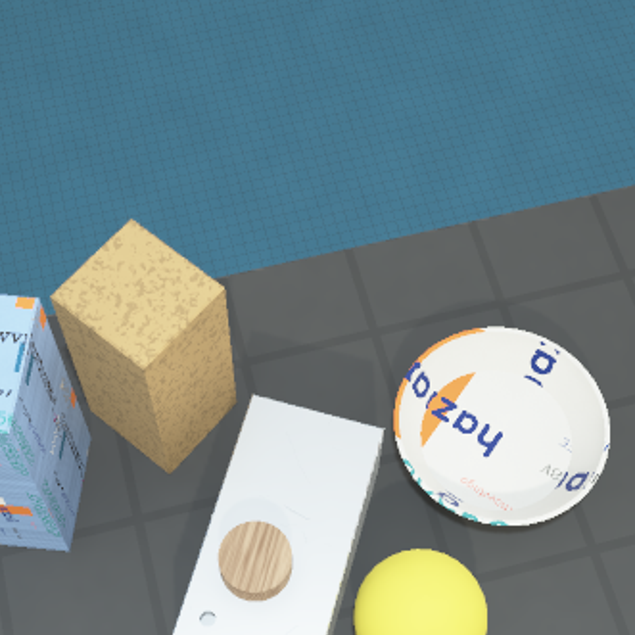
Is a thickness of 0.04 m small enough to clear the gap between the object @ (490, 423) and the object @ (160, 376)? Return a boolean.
True
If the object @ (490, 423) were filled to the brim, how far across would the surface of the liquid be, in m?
Approx. 0.07 m
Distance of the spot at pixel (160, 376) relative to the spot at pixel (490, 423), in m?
Approx. 0.14 m
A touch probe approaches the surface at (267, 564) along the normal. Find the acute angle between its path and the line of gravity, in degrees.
Approx. 0 deg
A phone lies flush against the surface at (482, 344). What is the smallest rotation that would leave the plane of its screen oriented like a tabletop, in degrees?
Approx. 61 deg
